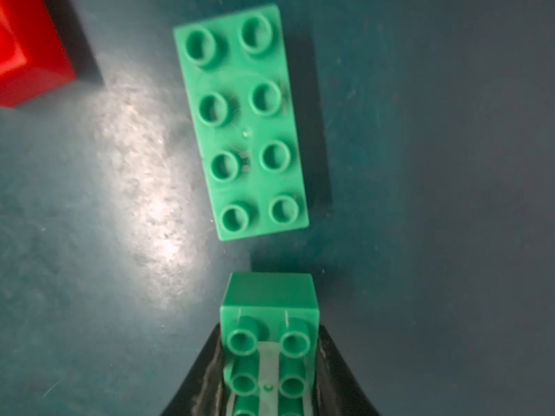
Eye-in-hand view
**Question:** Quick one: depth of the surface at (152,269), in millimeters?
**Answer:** Maybe 108 millimeters.

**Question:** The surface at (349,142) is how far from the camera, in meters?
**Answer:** 0.102 meters.

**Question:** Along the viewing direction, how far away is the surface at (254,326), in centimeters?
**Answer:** Approximately 7.3 centimeters.

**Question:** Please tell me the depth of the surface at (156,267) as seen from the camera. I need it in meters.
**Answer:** I'd say 0.108 meters.

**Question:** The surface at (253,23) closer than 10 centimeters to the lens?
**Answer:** Yes

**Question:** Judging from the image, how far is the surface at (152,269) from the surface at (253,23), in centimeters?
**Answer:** Just about 10.3 centimeters.

